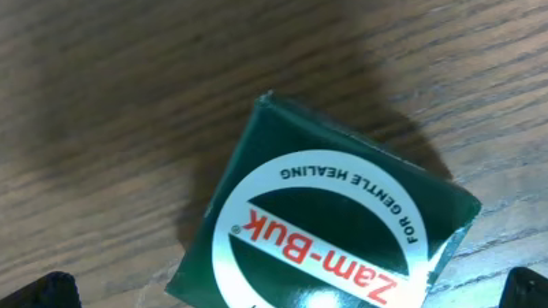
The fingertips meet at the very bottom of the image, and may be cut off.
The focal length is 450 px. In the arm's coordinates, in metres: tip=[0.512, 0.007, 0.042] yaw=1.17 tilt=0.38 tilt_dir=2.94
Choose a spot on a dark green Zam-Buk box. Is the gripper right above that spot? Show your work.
Dark green Zam-Buk box: at (335, 226)
Spot straight below the gripper: (283, 260)
Gap right in the image ≈ 0.013 m
Gap up in the image ≈ 0.010 m
Image right, in the arm's axes = (cos(yaw), sin(yaw)) = (cos(1.17), sin(1.17)) = (0.390, 0.921)
Image up, in the arm's axes = (-sin(yaw), cos(yaw)) = (-0.921, 0.390)
Move = gap right × image right + gap up × image up = 0.013 × (0.390, 0.921) + 0.010 × (-0.921, 0.390) = (-0.004, 0.016) m
New position = tip + move = (0.512, 0.007) + (-0.004, 0.016) = (0.508, 0.023) m
Distance to move = √((-0.004)² + 0.016²) = 0.016 m
Lined up (within 0.02 m)? 0.016 < 0.02, so yes
